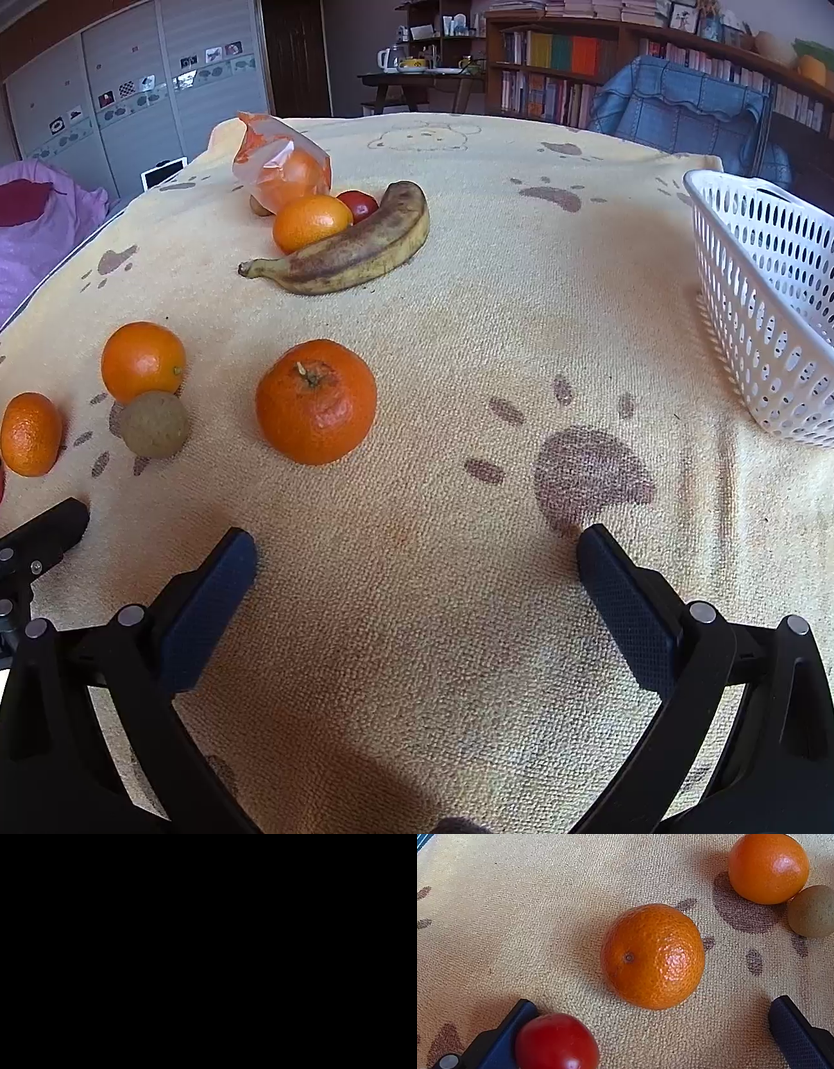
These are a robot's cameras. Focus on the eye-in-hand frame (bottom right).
Question: I need the width of the large orange at <652, 955>.
Answer: 1.5 inches

